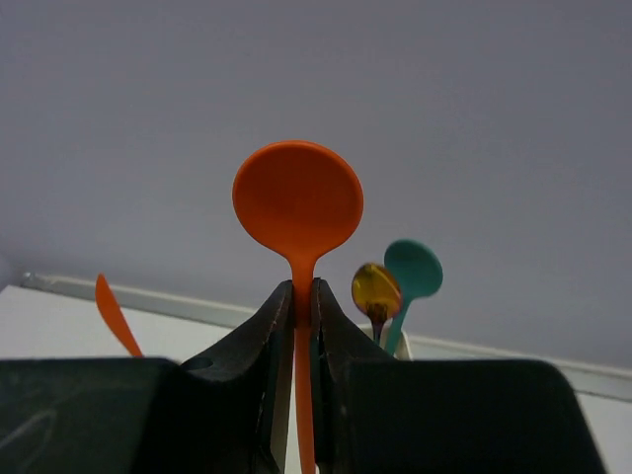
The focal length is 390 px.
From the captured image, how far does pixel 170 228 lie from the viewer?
42.5cm

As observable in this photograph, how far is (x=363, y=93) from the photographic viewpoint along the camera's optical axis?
25.0 centimetres

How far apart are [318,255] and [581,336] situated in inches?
13.29

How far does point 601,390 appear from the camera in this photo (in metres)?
0.359

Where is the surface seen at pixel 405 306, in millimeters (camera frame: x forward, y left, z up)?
(255, -57, -44)

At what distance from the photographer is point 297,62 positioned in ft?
0.813

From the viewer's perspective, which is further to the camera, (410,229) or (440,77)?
(410,229)

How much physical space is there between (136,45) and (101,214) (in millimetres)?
237

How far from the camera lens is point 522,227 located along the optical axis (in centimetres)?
28.7

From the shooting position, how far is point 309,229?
0.415 ft

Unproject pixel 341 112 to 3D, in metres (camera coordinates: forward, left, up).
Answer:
(0.264, -0.016, 0.086)

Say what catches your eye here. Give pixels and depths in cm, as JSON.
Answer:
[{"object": "amber spoon", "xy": [375, 288], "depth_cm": 24.8}, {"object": "teal spoon", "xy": [413, 269], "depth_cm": 24.0}, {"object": "orange spoon", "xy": [298, 202], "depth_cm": 12.2}]

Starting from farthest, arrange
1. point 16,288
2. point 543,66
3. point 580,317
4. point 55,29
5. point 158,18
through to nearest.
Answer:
point 16,288 → point 580,317 → point 55,29 → point 158,18 → point 543,66

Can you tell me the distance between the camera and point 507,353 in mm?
401

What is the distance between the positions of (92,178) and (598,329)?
505mm

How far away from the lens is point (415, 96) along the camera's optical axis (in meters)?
0.241

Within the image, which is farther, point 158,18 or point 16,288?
point 16,288

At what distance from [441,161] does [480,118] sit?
38 millimetres
